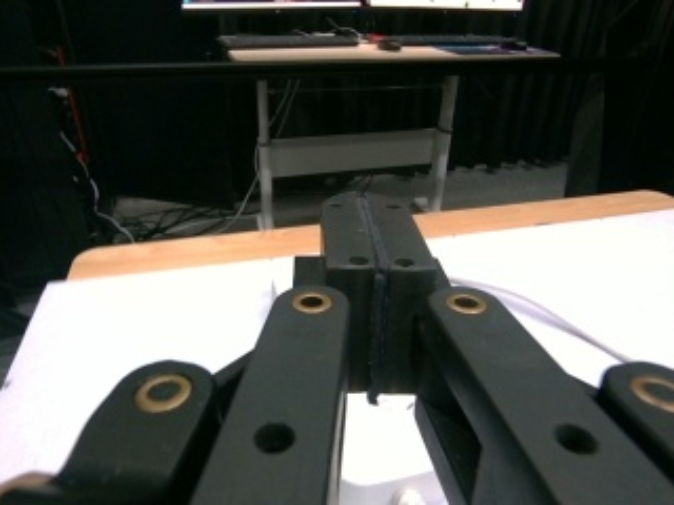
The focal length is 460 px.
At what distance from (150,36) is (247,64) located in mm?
1004

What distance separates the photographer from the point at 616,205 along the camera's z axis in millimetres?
633

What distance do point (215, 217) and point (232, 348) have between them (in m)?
1.829

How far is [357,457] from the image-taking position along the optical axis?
0.223 m

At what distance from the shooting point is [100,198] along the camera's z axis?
1.876m

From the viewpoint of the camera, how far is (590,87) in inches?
60.56

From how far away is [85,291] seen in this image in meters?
0.387

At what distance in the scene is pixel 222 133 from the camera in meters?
1.945

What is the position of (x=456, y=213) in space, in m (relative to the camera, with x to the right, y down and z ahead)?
(0.151, -0.050, 0.584)

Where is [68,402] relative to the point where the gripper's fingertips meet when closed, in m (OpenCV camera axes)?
(-0.178, 0.089, 0.170)

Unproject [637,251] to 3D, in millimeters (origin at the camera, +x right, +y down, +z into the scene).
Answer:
(317, -1, 488)

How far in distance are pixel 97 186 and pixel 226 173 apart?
53.5 centimetres

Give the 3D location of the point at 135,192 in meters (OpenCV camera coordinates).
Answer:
(-0.908, -0.271, 2.027)

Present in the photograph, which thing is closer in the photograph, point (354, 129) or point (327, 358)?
point (327, 358)

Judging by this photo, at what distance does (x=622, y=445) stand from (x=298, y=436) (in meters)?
0.036

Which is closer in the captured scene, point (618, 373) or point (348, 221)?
point (618, 373)

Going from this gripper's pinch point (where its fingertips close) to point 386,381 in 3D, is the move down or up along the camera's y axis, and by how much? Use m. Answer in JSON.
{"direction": "down", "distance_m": 0.019}

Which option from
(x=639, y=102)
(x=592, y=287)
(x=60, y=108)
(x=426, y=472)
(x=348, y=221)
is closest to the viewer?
(x=348, y=221)

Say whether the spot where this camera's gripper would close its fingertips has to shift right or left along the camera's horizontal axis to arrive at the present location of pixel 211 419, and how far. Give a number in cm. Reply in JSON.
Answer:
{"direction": "left", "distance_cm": 2.4}

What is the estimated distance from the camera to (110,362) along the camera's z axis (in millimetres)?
314

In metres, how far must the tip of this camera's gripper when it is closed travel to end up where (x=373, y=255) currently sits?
0.022

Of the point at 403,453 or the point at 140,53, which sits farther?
the point at 140,53

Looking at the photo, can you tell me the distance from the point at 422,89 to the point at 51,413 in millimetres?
2254

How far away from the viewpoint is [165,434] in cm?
5.2

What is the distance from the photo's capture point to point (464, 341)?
6.7 cm

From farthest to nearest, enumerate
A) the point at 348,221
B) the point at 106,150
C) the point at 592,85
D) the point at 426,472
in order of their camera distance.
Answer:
the point at 106,150 → the point at 592,85 → the point at 426,472 → the point at 348,221

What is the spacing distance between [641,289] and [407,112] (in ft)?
6.596
